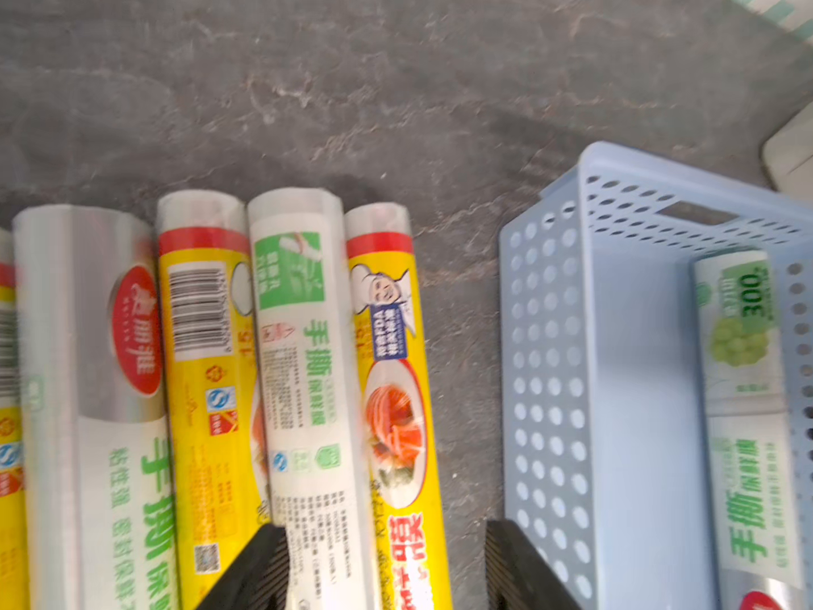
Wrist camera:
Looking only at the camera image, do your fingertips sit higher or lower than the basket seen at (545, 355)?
lower
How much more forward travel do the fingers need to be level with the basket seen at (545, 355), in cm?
12.5
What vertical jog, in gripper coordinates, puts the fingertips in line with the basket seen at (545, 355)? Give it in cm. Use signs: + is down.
2.0
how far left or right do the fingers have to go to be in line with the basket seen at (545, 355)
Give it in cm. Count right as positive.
9.4
